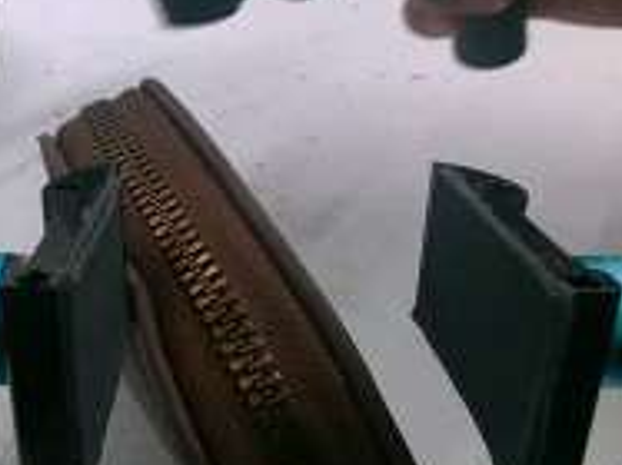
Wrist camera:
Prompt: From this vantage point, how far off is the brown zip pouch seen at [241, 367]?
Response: 3.4 in, roughly.

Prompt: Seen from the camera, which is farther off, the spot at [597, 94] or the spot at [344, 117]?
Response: The spot at [597, 94] is the farther one.

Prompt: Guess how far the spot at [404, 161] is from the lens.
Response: Roughly 11.6 in from the viewpoint.

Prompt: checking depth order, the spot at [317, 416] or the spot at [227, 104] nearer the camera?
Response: The closer one is the spot at [317, 416].

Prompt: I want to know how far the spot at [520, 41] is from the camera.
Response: Around 9.2 in.

